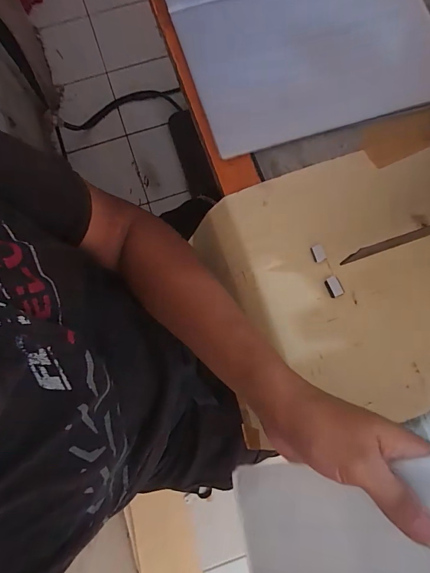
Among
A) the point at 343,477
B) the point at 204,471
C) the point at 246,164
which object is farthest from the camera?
the point at 204,471

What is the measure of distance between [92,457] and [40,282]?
146mm

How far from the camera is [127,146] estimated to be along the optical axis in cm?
138.5

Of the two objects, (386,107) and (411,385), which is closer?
(411,385)

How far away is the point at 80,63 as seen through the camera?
155.2 cm

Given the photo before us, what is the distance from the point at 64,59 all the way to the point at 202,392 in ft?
5.575

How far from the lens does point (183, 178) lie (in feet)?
4.468

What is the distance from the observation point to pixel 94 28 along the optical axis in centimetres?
157.7

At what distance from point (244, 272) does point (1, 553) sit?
0.314 m

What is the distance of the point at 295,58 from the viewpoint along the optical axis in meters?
0.458

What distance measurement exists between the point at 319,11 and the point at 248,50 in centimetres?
12.7

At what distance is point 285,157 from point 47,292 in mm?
318

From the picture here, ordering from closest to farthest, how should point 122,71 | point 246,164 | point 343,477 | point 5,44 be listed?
point 343,477 < point 246,164 < point 5,44 < point 122,71

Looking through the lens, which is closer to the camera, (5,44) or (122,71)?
(5,44)

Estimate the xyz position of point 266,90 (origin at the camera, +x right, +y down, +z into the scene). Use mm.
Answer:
(69, -261, 462)

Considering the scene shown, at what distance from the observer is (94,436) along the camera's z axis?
28.9 cm

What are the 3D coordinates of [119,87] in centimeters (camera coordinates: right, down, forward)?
(-41.6, -86.5, 150.2)

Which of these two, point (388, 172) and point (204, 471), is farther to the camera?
point (204, 471)

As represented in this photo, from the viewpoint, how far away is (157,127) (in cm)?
136.3

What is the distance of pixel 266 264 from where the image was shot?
0.405m

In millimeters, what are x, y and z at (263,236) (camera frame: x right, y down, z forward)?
(58, -60, 414)

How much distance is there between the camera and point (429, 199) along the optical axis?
0.422 m

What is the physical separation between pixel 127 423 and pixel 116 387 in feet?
0.136
